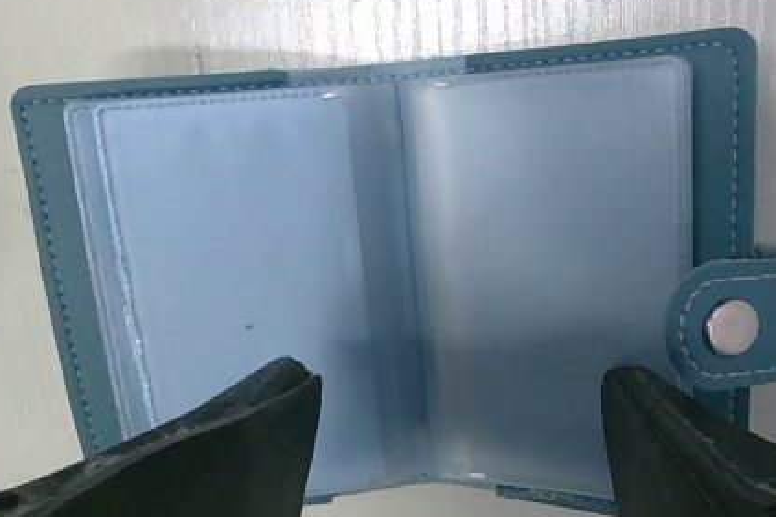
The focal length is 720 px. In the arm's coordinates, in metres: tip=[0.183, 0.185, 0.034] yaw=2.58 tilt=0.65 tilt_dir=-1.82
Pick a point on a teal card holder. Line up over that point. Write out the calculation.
Teal card holder: pixel (392, 278)
Going straight down, the gripper lands at: (473, 358)
Error right in the image ~ -0.018 m
Error up in the image ~ 0.018 m
Image right, in the arm's axes = (cos(yaw), sin(yaw)) = (cos(2.58), sin(2.58)) = (-0.846, 0.533)
Image up, in the arm's axes = (-sin(yaw), cos(yaw)) = (-0.533, -0.846)
Move = error right * image right + error up * image up = -0.018 * (-0.846, 0.533) + 0.018 * (-0.533, -0.846) = (0.006, -0.025) m
Target = tip + move = (0.183, 0.185) + (0.006, -0.025) = (0.189, 0.160) m
Length of the move = sqrt(0.006**2 + (-0.025)**2) = 0.026 m
Already lined up (within 0.02 m)? 0.026 >= 0.02, so no
